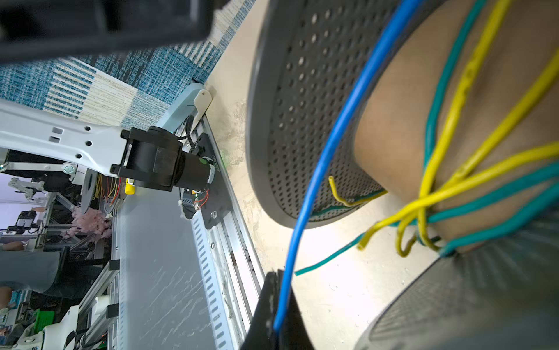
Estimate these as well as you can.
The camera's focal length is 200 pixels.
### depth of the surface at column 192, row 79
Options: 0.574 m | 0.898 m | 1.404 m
0.574 m

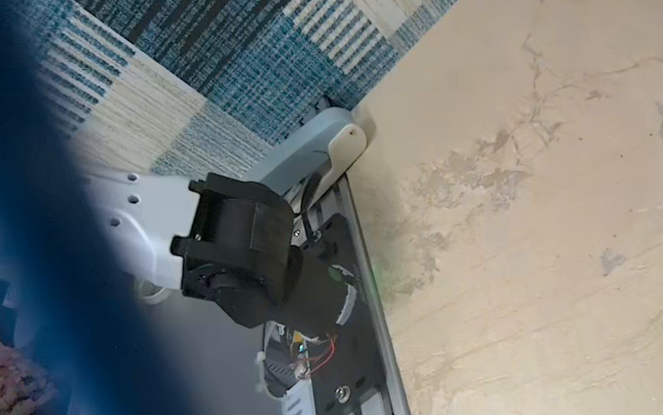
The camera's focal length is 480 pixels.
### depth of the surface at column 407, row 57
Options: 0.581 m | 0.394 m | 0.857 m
0.581 m

